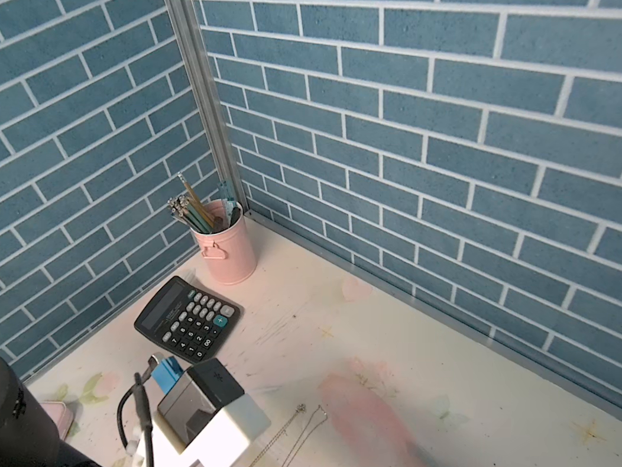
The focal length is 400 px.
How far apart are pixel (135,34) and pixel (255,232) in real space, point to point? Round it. ~15 inches.
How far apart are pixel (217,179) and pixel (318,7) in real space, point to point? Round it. ~17 inches.
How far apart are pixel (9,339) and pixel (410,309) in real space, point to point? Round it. ~27 inches.
